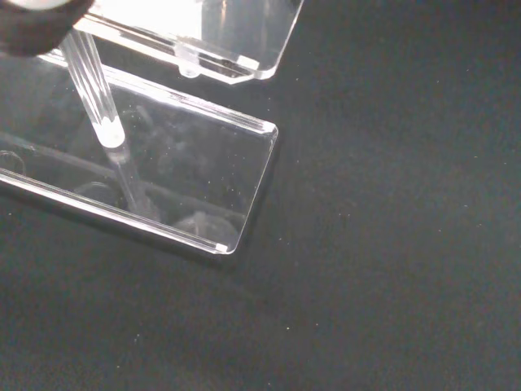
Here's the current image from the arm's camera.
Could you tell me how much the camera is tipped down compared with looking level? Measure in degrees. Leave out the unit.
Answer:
68
